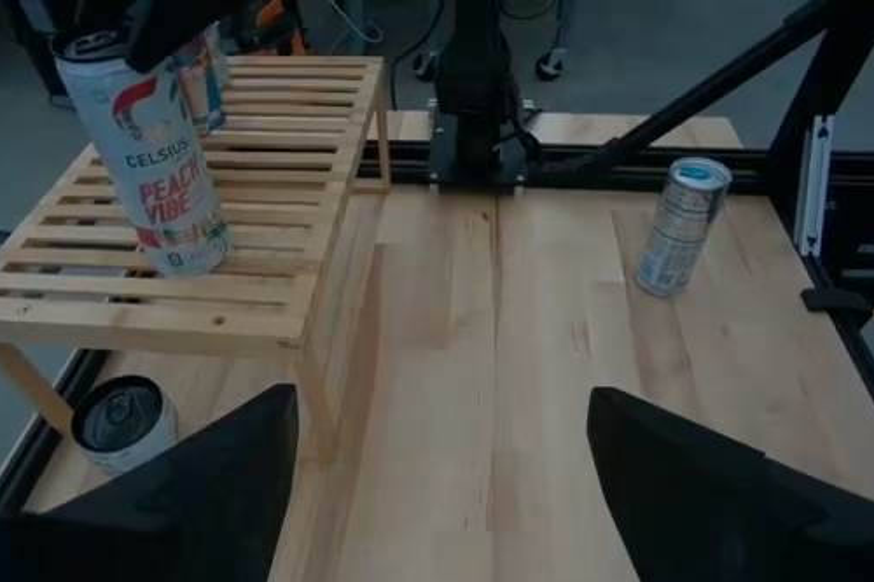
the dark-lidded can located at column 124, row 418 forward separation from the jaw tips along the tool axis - 0.20 metres
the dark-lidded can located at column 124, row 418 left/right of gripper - Left
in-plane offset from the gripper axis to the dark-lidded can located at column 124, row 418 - Left: 0.18 metres / down: 0.12 metres
